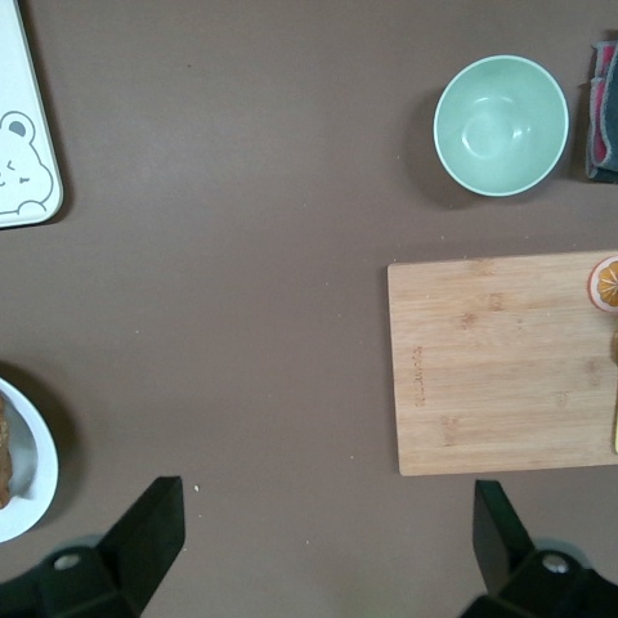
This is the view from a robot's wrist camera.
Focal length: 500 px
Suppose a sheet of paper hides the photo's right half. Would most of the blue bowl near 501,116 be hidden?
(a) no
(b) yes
b
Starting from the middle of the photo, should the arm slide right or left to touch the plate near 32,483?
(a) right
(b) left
b
